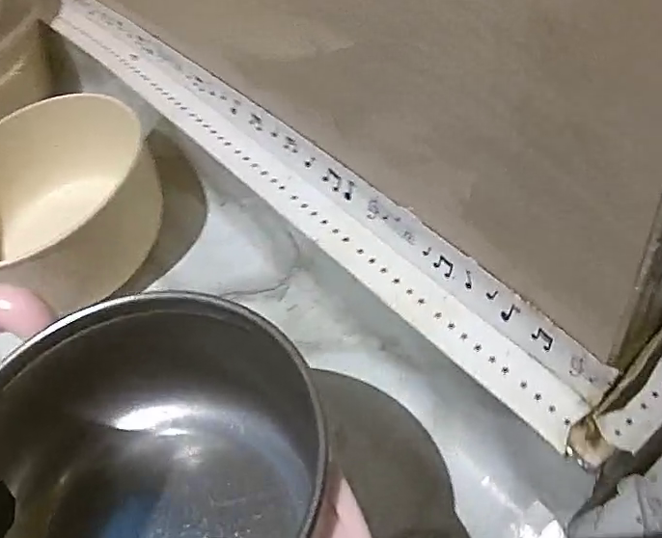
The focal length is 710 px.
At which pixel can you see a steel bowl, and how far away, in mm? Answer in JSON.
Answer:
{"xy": [133, 450], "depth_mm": 199}

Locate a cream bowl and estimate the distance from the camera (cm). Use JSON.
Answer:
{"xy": [46, 200], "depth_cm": 37.4}

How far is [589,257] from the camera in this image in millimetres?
172

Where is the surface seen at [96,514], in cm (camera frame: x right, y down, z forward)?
(-6.8, 6.9, 18.9)

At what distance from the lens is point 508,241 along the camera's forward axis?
0.200 metres

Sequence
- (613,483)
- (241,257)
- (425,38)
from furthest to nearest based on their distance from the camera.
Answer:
1. (241,257)
2. (613,483)
3. (425,38)

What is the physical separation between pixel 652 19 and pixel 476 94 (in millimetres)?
61

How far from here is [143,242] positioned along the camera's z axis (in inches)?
12.59

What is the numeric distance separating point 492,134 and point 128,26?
249 millimetres

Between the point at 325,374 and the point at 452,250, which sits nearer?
the point at 452,250

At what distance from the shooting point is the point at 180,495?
18.8cm

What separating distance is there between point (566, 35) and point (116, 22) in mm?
297

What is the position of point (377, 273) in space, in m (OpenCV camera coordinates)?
(0.016, 0.001, 0.247)

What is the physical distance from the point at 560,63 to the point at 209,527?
0.468ft

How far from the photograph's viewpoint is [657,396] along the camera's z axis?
0.203 meters

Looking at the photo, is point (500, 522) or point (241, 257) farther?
point (241, 257)

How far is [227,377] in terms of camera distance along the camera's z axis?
0.195 m

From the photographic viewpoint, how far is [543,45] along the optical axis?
14.2cm

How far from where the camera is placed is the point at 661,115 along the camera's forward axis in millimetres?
126
